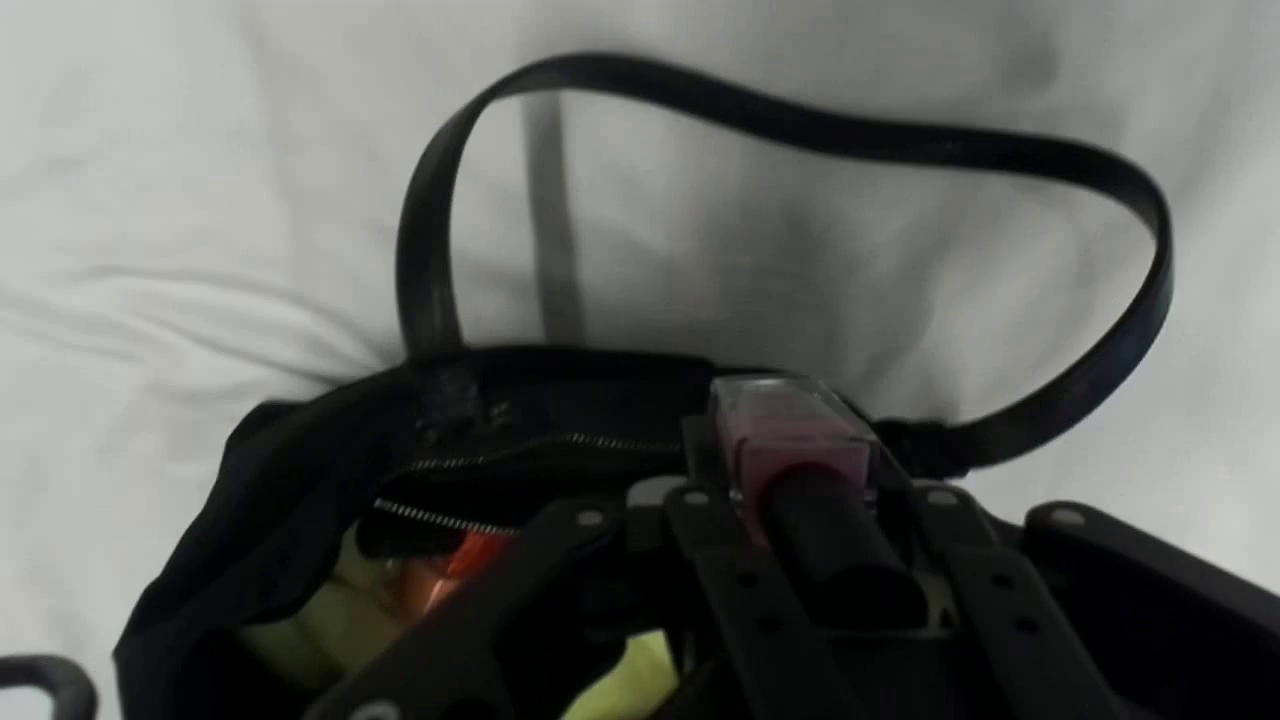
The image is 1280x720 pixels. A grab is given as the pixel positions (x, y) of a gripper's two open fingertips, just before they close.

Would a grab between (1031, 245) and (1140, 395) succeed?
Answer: Yes

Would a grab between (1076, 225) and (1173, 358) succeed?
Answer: Yes

